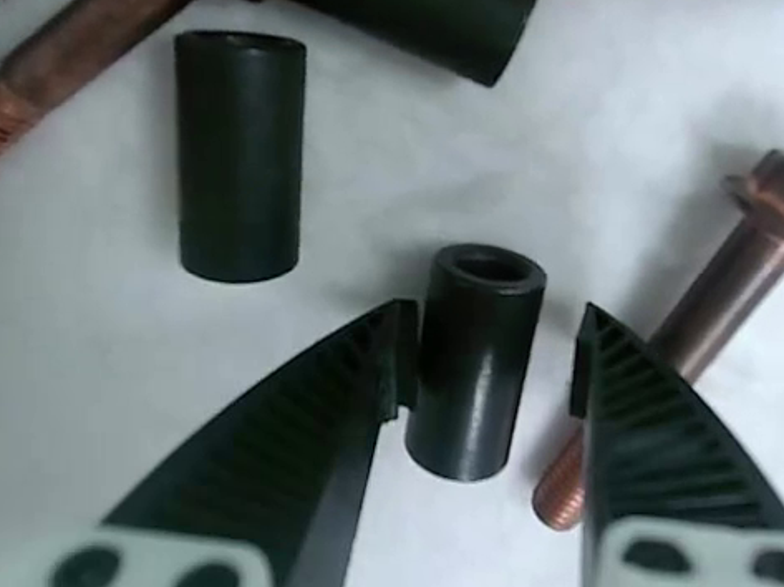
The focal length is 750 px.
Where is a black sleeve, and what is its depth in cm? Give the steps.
Position in the image: (478, 378)
Edges: (444, 476), (494, 248)
Size in pixels = √((494 - 444)² + (476 - 248)²) = 233 px
True size ≈ 3.8 cm
Distance from the camera = focal length · true size / size in pixels = 750 · 3.8 / 233 = 12.2 cm
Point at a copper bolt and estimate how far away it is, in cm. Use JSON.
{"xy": [730, 304], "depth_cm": 11.4}
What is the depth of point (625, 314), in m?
0.123
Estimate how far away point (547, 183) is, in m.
0.115
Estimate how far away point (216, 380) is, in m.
0.129
